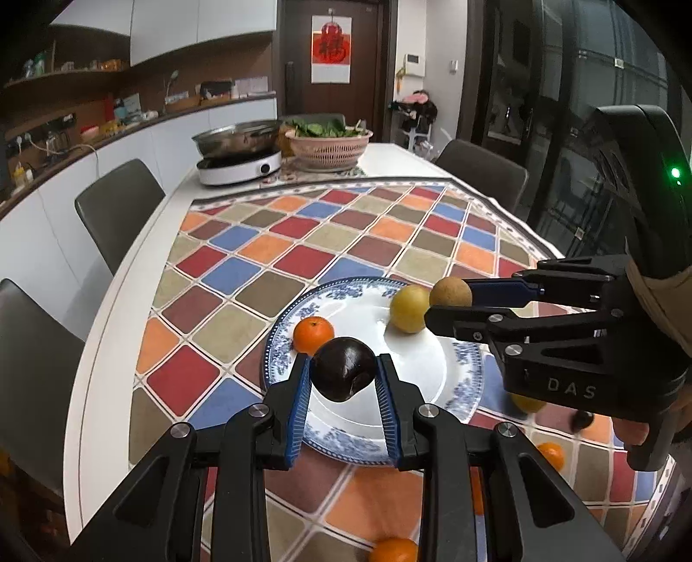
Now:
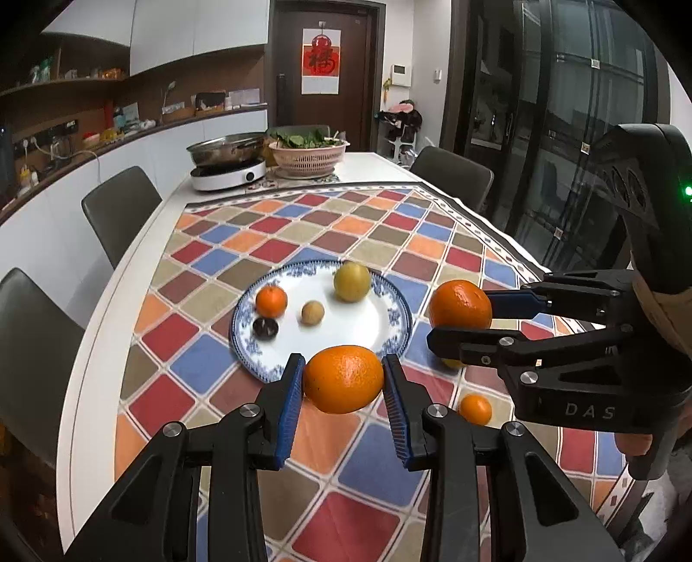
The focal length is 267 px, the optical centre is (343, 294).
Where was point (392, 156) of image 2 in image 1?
[406, 147]
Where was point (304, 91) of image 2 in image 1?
[314, 80]
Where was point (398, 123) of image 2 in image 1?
[413, 114]
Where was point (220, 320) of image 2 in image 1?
[246, 358]
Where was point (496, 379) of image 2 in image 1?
[561, 417]
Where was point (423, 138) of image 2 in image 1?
[438, 130]
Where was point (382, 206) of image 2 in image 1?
[418, 206]
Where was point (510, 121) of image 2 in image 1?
[530, 116]
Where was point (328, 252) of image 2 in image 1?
[371, 265]
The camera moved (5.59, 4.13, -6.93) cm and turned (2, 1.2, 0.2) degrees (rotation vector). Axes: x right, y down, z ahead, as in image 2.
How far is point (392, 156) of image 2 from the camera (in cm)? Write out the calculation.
In image 1: (406, 147)
Lens distortion: too large to triangulate
Depth ≈ 203.8 cm
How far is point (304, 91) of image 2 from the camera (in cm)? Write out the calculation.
In image 1: (314, 80)
Lens distortion: too large to triangulate
Depth ≈ 178.1 cm
